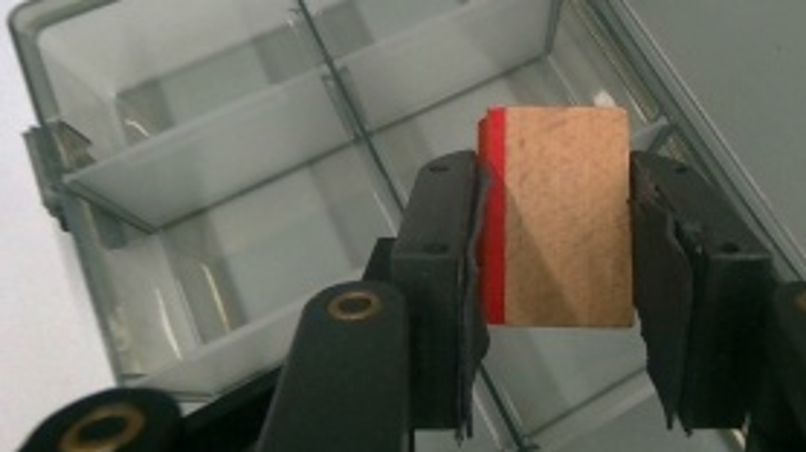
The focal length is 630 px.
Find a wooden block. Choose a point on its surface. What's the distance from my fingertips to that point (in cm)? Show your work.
Where the fingertips would meet: at (547, 210), depth ≈ 11.2 cm
Wooden block: at (558, 215), depth ≈ 8.5 cm
Ahead = object depth - fingertip depth = 8.5 - 11.2 = -2.7 cm
Right of the fingertips ≈ -0.1 cm
Down from the fingertips ≈ -0.1 cm
Total distance = √(ahead² + right² + down²) = √((-2.7)² + (-0.1)² + (-0.1)²) = 2.7 cm
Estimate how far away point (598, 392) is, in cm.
16.5
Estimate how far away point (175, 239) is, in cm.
17.2
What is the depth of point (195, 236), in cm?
17.2
